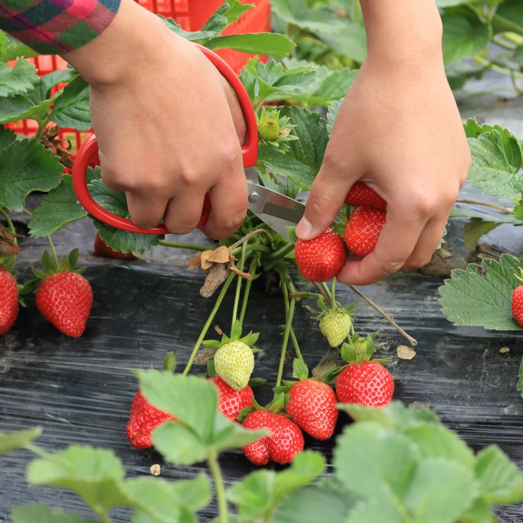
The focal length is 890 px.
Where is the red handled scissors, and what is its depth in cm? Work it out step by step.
Pixel: (257, 193)
Endpoints: (73, 179), (303, 204)
Size in the image = sqrt((303 - 73)^2 + (204 - 179)^2) = 231 px
Actual size: about 16.0 cm
Depth = focal length * actual size / size in the image = 890 * 16.0 / 231 = 61.6 cm
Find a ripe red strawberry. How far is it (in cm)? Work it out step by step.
Pixel: (275, 442)
Endpoints: (243, 424), (301, 451)
Size in the image = sqrt((301 - 243)^2 + (451 - 424)^2) = 64 px
Actual size: about 4.2 cm
Depth = focal length * actual size / size in the image = 890 * 4.2 / 64 = 58.4 cm
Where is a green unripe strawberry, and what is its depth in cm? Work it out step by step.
Pixel: (235, 364)
Endpoints: (231, 341), (238, 390)
Size in the image = sqrt((238 - 231)^2 + (390 - 341)^2) = 49 px
Actual size: about 3.3 cm
Depth = focal length * actual size / size in the image = 890 * 3.3 / 49 = 59.9 cm
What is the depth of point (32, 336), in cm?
71.0
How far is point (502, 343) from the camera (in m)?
0.68
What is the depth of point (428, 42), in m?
0.55
